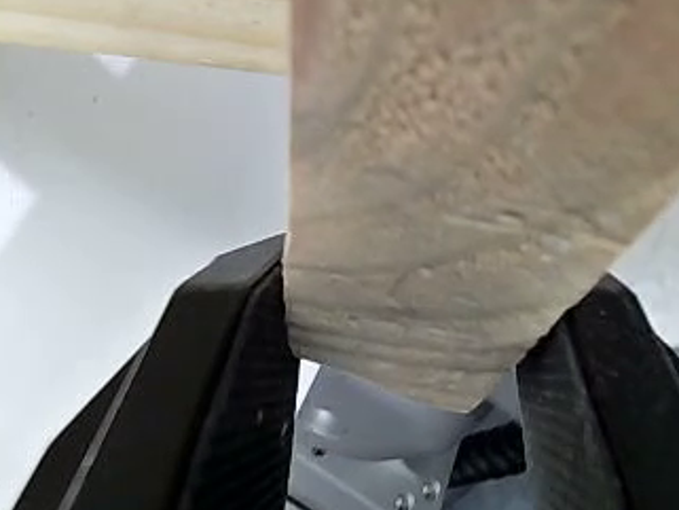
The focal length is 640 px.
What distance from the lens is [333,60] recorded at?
0.180 feet

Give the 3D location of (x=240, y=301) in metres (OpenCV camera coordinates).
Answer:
(-0.011, 0.005, 0.073)

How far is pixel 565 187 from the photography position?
55 mm

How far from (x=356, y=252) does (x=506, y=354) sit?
22 millimetres

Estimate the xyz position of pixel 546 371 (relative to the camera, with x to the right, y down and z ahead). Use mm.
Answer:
(23, 13, 70)

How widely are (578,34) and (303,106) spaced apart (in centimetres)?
2.5

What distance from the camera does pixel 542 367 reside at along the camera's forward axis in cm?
7.2

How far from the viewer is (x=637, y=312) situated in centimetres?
6.6

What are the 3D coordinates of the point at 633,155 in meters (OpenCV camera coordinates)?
(0.026, -0.009, 0.053)

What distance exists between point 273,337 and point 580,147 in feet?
0.137

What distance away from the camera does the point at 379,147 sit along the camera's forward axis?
58 millimetres

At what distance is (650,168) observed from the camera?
0.174ft

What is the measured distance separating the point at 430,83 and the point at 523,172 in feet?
0.038

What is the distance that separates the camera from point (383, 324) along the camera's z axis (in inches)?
3.02

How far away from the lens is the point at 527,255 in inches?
2.41

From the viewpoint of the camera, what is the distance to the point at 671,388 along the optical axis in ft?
0.192
